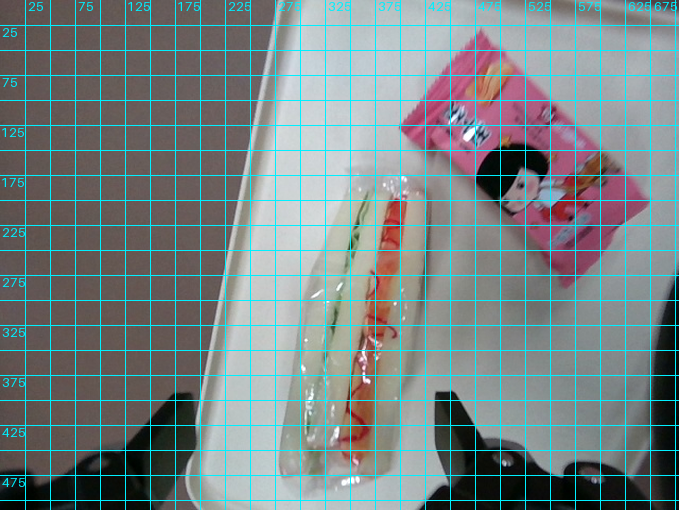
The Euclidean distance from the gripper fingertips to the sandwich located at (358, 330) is six centimetres.
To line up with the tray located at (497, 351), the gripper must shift right.
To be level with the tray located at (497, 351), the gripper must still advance nine centimetres.
